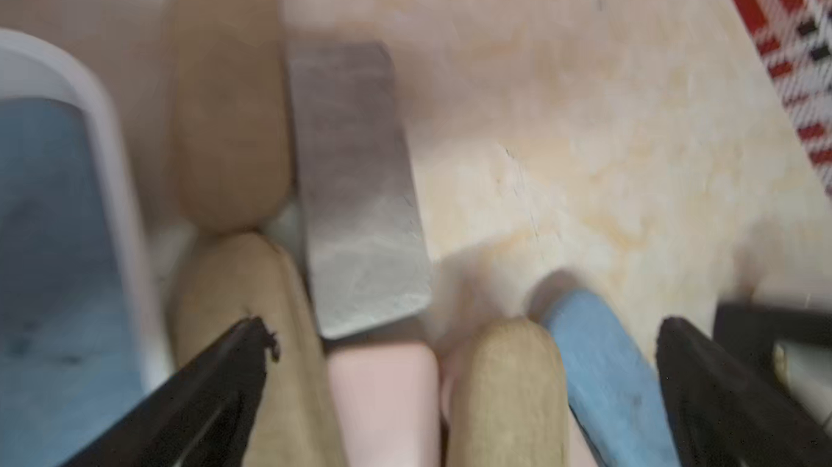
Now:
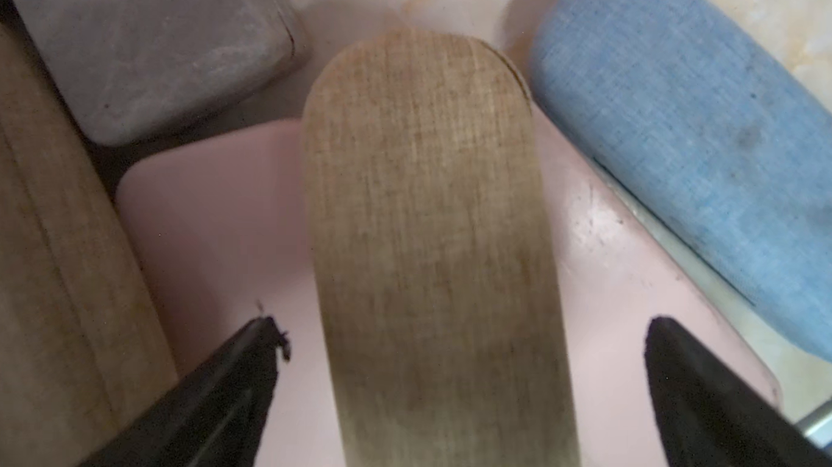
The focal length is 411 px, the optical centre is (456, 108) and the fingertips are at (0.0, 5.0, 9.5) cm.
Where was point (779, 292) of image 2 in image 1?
out of view
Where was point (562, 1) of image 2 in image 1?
[561, 305]
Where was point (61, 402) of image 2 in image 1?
out of view
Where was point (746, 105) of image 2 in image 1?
[636, 383]
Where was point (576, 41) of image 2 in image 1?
[568, 329]
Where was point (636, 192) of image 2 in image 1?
[586, 423]
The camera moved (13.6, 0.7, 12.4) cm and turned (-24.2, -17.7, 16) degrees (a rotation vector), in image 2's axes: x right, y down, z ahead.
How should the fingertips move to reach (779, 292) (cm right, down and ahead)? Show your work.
In image 1: out of view, so can't triangulate
Depth ≈ 13.4 cm
Right of the camera ≈ 10.6 cm
Down from the camera ≈ 5.6 cm
From the fingertips = (right, down, depth) - fingertips = (10.6, 5.6, 13.4) - (0.0, 5.0, 9.5) = (10.6, 0.6, 3.9) cm
Between the fingers? no
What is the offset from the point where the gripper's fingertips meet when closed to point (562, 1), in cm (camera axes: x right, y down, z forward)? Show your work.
In image 1: (561, 305)
Lens distortion: small
Without the rotation = (561, 305) rotated by (24.2, 17.7, -16) degrees = (726, 77)
Shift in x = 726 - 562 = 164 px
Pixels from centre = 726 - 456 = 270 px
Depth = (focal length * move right - pixels from centre * move ahead) / shift = (411 * 13.6 - 270 * 12.4) / 164 = (5589.6 - 3348) / 164 = 2241.6 / 164 = 13.7 cm
Right of the camera ≈ 3.6 cm
Down from the camera ≈ -3.4 cm
From the fingertips = (right, down, depth) - fingertips = (3.6, -3.4, 13.7) - (0.0, 5.0, 9.5) = (3.6, -8.4, 4.2) cm
Between the fingers? no
